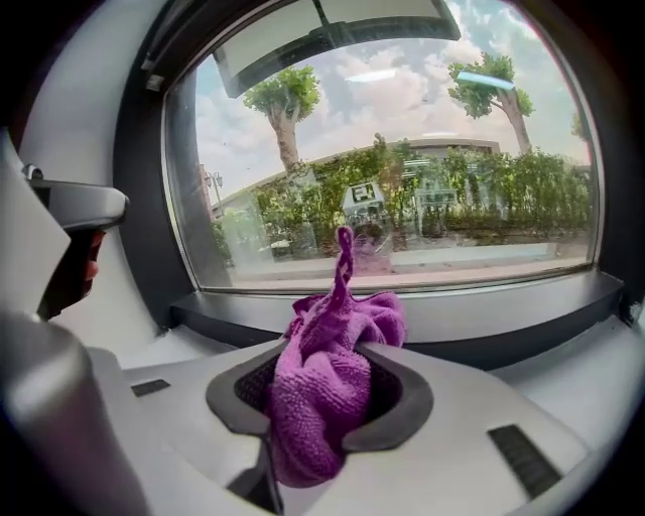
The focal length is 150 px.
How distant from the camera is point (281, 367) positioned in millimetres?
63

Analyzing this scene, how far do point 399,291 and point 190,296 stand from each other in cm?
41.9

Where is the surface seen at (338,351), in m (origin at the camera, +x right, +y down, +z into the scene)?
(0.008, 0.045, 0.071)

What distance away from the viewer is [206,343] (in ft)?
0.682

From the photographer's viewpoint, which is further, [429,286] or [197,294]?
[197,294]

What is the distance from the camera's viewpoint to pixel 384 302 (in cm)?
10.3

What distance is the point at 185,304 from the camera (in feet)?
0.807

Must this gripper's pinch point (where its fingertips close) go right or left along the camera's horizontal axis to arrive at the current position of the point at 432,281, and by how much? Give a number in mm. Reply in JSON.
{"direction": "right", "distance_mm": 142}

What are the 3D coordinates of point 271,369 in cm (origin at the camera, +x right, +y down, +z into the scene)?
(-2.6, 5.5, 6.7)

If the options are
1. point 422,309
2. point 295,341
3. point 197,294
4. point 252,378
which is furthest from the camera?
point 197,294

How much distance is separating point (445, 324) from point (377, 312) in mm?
80

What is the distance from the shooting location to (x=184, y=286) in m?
0.287

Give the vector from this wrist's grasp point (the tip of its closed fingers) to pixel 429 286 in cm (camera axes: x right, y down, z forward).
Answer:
(13.9, -2.4, 5.8)

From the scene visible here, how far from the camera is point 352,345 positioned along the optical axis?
0.247 feet

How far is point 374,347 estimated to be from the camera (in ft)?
0.246

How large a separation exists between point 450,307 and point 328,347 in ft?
0.458

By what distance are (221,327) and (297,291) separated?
12.8 cm

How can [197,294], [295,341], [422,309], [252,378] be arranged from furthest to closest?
[197,294], [422,309], [295,341], [252,378]

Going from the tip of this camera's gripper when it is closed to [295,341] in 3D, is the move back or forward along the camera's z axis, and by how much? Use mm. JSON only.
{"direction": "back", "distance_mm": 30}

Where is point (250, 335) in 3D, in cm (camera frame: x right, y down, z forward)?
(-8.9, 8.9, 16.7)

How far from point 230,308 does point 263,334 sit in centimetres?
10.0

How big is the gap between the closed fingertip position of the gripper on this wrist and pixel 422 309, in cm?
11.5

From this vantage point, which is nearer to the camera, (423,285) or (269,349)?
(269,349)

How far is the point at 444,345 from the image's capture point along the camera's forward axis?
0.095m

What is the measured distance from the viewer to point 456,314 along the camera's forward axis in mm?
115

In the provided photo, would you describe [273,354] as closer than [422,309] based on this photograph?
Yes

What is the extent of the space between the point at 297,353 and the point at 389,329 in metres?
0.062
